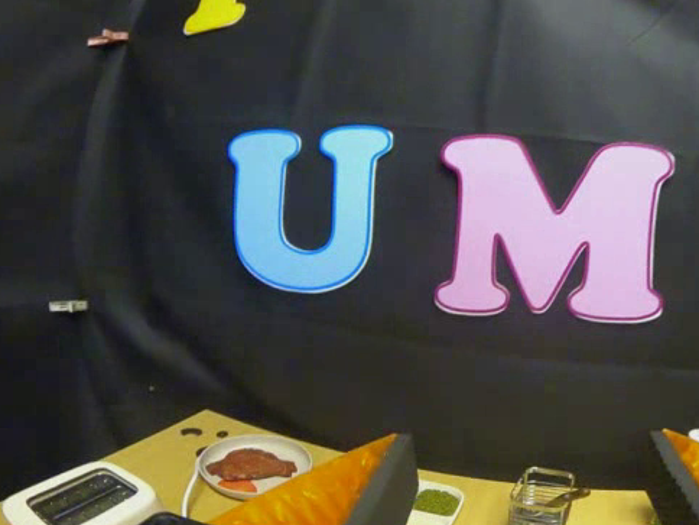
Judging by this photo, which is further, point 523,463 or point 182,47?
point 182,47

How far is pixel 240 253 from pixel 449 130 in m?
0.488

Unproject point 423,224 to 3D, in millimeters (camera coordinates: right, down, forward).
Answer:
(122, -71, 780)

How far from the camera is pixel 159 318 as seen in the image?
109.4 centimetres

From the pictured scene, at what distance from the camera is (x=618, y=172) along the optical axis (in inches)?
24.97

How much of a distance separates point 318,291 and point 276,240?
5.35 inches

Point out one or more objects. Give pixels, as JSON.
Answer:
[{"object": "wire metal holder", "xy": [540, 506]}, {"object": "white toaster", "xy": [77, 509]}]

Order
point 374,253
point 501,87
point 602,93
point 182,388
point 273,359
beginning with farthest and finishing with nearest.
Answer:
1. point 182,388
2. point 273,359
3. point 374,253
4. point 501,87
5. point 602,93

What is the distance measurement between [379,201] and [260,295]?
1.070ft

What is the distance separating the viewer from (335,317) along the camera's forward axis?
871 mm

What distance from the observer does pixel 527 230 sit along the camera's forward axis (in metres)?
0.703

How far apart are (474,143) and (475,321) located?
1.104 ft

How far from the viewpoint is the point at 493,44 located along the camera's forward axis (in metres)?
0.708

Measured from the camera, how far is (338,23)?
32.74 inches

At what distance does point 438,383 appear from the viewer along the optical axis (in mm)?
802

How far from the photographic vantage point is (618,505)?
1.893ft

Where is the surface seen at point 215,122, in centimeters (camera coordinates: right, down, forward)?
(-31.0, -32.7, 96.0)

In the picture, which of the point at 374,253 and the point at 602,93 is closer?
the point at 602,93
